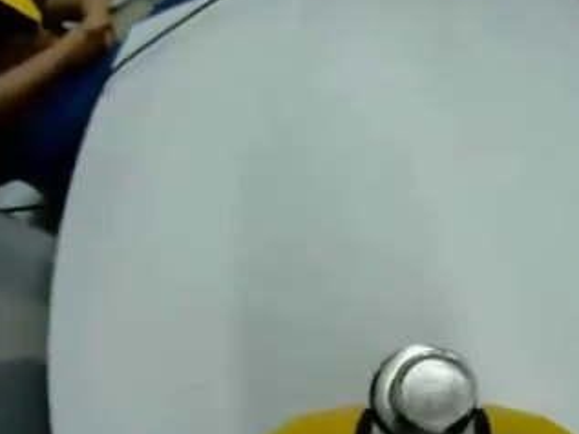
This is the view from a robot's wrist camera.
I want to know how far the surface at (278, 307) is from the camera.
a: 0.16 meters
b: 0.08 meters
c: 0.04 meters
a: 0.16 meters

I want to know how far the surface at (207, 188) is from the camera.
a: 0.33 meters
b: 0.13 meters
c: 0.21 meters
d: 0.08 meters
c: 0.21 meters

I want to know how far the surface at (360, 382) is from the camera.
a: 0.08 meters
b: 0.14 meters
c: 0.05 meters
b: 0.14 meters

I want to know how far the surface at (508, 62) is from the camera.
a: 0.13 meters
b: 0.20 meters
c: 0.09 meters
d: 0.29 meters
b: 0.20 meters

